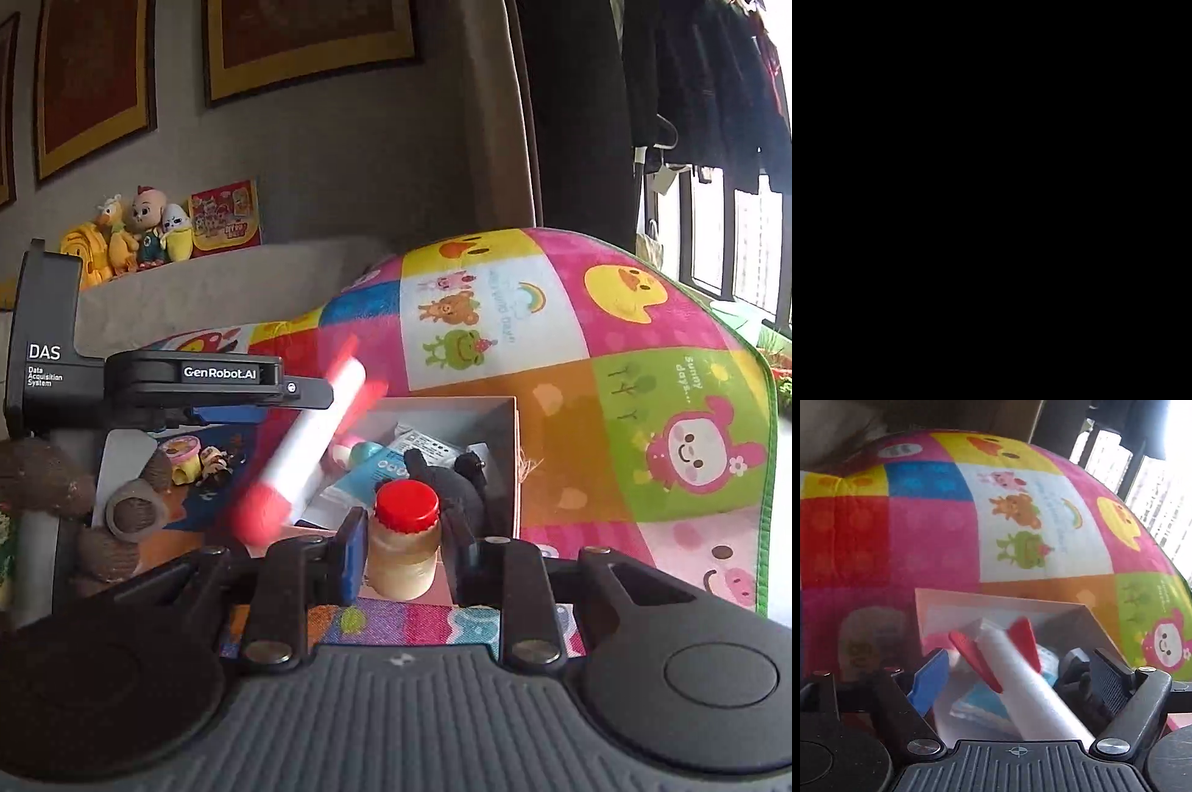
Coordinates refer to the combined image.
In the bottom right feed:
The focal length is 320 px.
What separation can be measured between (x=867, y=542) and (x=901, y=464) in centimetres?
13.0

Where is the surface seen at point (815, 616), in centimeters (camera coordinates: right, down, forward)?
(-18.9, 2.4, 29.8)

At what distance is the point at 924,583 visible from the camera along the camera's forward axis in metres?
0.340

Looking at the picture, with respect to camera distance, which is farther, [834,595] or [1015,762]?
[834,595]

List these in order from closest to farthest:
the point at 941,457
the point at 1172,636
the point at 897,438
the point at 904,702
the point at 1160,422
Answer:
1. the point at 904,702
2. the point at 941,457
3. the point at 1172,636
4. the point at 897,438
5. the point at 1160,422

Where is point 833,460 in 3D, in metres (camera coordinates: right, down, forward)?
(-0.450, -0.359, 0.738)

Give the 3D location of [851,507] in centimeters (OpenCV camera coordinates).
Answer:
(-15.2, -8.9, 30.1)

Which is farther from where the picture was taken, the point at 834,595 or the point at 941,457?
the point at 941,457

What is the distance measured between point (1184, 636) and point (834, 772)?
1.814ft

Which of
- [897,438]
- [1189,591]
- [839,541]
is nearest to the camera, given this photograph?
[839,541]

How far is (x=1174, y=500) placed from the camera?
202.8 cm

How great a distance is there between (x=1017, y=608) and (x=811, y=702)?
0.273 m

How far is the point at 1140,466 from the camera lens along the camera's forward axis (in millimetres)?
2286

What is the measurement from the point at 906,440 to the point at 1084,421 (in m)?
0.674

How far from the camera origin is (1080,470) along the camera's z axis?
58.5 centimetres

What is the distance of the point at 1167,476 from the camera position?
206.9 centimetres

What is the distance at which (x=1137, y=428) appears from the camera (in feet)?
4.474

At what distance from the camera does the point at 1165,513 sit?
2.119 meters

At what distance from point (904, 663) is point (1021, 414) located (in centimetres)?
59.6

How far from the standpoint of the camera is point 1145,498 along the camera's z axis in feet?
7.687

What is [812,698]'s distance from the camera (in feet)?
0.265

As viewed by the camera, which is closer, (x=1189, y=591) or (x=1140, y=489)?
(x=1189, y=591)

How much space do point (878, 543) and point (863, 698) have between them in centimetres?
25.8
